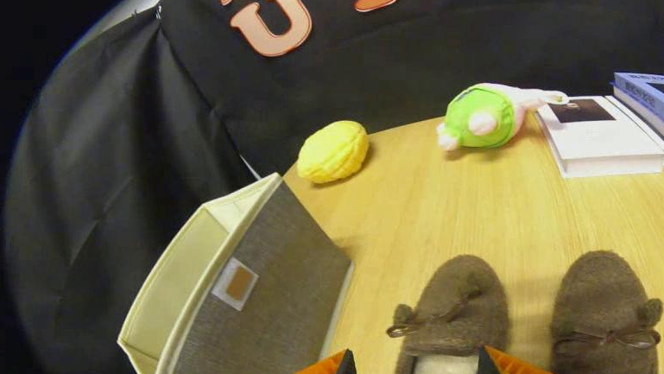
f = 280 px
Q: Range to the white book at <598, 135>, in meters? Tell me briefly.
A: Seen from the camera, the white book at <598, 135> lies at a depth of 0.261 meters.
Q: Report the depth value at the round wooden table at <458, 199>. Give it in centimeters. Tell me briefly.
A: The distance between the lens and the round wooden table at <458, 199> is 36.0 centimeters.
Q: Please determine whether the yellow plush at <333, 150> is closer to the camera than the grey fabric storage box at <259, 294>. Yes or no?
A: no
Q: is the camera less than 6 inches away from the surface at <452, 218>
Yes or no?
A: no
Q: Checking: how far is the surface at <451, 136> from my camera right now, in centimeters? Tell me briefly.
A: The distance from the camera to the surface at <451, 136> is 42.2 centimeters.
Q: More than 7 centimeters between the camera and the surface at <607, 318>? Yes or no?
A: yes
